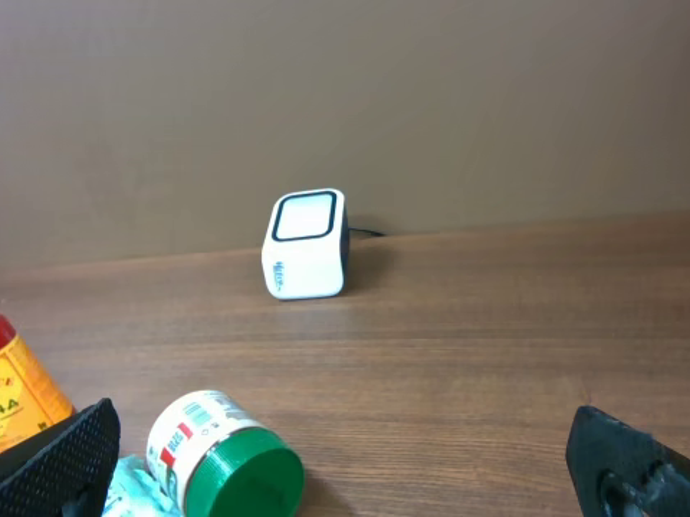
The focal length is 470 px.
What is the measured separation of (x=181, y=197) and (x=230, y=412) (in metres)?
0.46

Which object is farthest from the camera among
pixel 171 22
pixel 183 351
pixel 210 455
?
pixel 171 22

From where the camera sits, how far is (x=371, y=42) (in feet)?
1.74

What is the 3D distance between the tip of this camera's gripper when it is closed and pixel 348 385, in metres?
0.29

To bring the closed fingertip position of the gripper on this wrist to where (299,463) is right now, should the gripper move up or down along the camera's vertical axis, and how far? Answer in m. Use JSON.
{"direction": "down", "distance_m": 0.082}

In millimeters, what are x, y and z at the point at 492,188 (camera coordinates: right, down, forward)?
(184, -87, 584)

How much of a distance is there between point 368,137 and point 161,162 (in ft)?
0.97

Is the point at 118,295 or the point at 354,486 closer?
the point at 354,486

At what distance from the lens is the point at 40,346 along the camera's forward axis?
21.00 inches

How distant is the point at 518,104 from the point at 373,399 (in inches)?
14.90

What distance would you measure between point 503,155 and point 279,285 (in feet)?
1.01

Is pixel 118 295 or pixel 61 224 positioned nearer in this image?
pixel 118 295

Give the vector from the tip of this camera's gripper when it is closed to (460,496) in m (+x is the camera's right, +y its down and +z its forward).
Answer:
(0.069, 0.106, 0.180)

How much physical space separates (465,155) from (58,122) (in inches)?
22.06

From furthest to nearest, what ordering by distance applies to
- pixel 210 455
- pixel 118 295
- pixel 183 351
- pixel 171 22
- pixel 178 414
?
pixel 118 295
pixel 171 22
pixel 183 351
pixel 178 414
pixel 210 455

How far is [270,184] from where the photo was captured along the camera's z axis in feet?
2.09

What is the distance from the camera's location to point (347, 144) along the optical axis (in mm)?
591

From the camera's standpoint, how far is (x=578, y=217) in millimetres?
580

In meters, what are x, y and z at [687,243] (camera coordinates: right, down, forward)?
(0.357, -0.016, 0.481)

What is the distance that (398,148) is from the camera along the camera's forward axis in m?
0.58

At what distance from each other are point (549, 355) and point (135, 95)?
58.0cm

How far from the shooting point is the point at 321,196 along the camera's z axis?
562 millimetres

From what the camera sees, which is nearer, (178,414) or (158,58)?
(178,414)

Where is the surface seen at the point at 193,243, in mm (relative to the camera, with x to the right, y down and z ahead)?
(-229, -23, 705)

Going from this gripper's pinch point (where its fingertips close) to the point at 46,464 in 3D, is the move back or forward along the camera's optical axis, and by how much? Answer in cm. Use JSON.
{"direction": "back", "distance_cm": 2.2}

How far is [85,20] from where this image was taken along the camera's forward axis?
1.893 ft

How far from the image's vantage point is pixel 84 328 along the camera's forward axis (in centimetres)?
55.4
